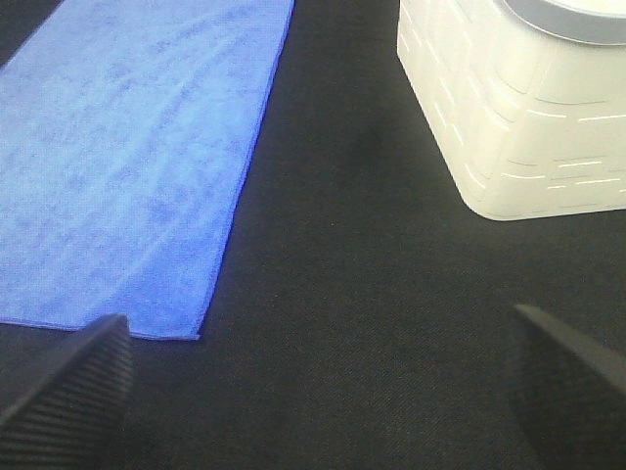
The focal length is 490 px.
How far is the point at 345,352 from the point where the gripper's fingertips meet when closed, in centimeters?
25.9

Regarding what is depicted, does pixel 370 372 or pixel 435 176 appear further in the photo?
pixel 435 176

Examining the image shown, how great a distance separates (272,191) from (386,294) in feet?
0.480

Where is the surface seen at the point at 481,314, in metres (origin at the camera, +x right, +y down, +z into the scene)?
(0.133, 0.076, 0.389)

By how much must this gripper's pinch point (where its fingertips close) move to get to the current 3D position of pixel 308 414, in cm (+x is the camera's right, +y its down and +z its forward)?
(-0.3, 10.5, 22.0)

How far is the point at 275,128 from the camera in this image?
51.3 cm

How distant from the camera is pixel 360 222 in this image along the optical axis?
17.39 inches

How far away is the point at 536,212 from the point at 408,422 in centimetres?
21.8

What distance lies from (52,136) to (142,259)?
0.187 m

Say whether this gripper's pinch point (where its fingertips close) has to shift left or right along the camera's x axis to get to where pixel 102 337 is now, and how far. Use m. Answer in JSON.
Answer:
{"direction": "left", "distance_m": 0.044}

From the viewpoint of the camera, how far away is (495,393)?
13.87 inches

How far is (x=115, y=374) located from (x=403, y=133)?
0.444m

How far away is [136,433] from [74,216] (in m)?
0.203

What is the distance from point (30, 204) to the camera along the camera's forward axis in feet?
1.463

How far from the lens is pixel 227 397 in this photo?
347 millimetres

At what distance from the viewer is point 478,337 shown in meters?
0.377

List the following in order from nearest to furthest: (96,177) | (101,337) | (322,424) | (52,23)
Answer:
(101,337) < (322,424) < (96,177) < (52,23)

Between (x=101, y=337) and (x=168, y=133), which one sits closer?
(x=101, y=337)

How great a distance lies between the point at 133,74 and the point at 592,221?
19.62 inches

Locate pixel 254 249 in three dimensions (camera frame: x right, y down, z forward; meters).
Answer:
(-0.050, 0.027, 0.422)

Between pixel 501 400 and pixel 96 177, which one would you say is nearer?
pixel 501 400

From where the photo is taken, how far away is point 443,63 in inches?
17.41

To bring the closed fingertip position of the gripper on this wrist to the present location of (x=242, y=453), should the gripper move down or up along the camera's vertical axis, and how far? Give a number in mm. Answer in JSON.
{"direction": "down", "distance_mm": 124}

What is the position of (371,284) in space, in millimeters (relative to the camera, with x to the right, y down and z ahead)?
(48, 55, 403)

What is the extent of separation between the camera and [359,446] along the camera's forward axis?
0.329 meters

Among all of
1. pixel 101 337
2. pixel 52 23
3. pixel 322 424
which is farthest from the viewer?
pixel 52 23

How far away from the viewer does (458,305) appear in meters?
0.394
